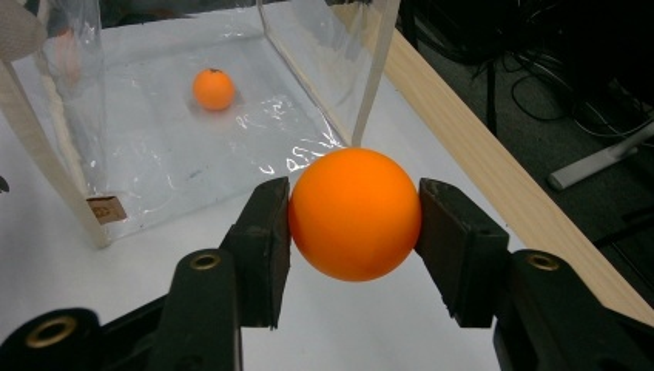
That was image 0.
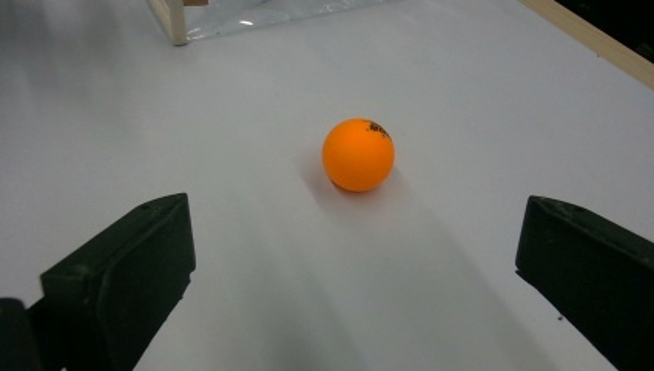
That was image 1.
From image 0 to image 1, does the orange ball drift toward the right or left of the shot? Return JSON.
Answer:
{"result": "right"}
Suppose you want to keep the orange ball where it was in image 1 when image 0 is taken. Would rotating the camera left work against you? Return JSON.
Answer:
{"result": "no"}
